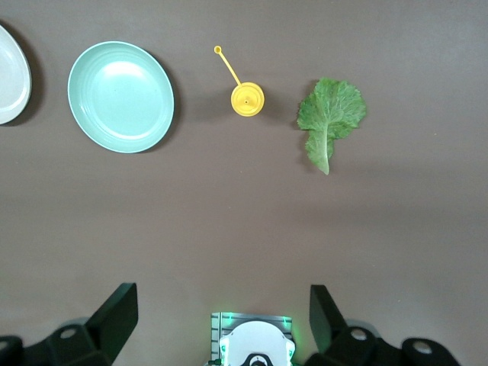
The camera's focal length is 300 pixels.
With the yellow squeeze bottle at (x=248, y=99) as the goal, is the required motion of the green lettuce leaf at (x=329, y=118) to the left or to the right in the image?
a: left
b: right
a
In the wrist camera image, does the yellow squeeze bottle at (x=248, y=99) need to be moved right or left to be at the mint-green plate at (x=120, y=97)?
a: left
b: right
a
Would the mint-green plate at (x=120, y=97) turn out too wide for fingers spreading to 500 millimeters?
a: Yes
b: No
b
